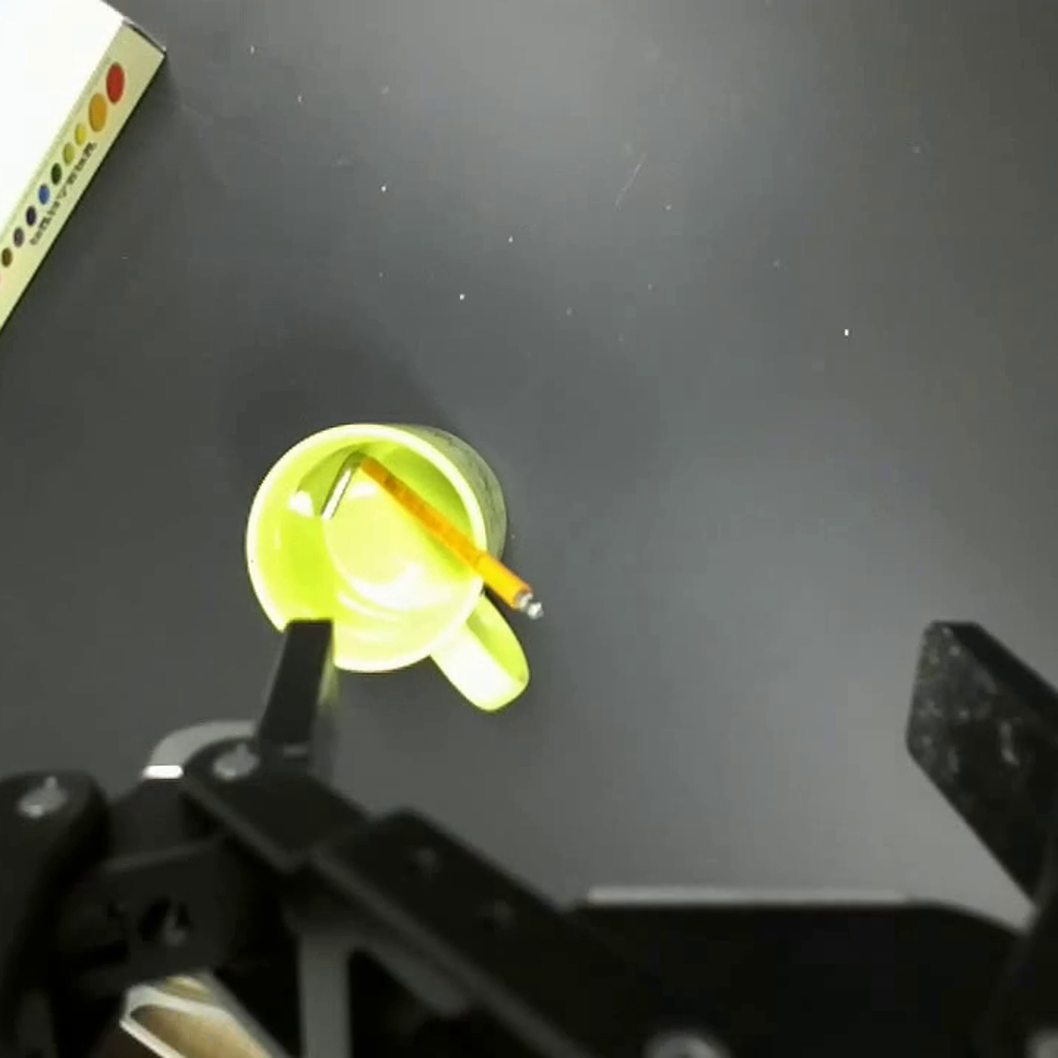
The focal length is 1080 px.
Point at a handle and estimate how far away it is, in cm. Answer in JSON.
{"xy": [479, 659], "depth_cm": 38.9}
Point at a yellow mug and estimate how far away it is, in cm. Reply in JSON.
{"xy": [356, 567], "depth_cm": 46.4}
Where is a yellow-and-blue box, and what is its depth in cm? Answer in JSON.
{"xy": [22, 71], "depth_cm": 43.0}
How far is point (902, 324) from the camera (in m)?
0.43
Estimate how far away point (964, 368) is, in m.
0.43
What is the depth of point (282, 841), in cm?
10.1
